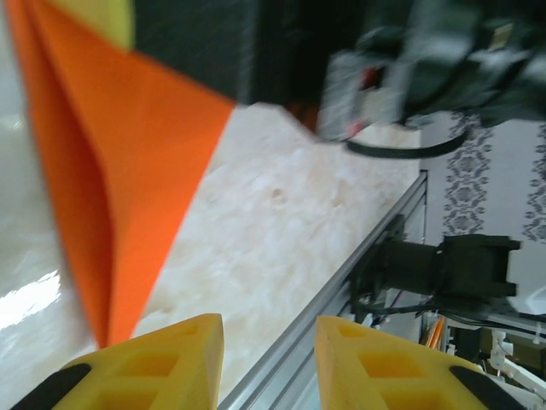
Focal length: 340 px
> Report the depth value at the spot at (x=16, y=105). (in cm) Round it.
10 cm.
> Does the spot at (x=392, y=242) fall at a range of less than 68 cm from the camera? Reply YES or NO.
YES.
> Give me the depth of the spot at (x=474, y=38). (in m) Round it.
0.10 m.
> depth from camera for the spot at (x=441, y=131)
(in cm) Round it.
62 cm.
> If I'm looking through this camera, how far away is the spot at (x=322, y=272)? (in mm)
301 mm.
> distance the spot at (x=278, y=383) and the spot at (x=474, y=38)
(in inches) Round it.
10 in.
